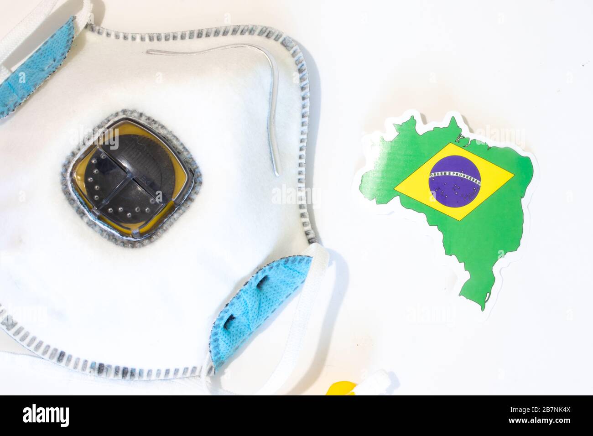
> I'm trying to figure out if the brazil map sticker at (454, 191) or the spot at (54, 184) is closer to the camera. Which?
The spot at (54, 184)
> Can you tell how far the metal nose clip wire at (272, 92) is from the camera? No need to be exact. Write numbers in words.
Two hundred fifty-six millimetres
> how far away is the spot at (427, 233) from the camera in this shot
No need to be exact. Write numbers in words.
Two hundred eighty-one millimetres
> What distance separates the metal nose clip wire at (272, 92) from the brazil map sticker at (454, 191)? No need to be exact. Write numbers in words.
Eighty-seven millimetres
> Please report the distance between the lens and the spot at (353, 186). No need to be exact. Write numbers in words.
Two hundred eighty millimetres
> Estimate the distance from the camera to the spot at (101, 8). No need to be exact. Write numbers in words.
Two hundred eighty-three millimetres
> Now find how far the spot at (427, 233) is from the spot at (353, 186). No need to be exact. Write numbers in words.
Thirty-seven millimetres
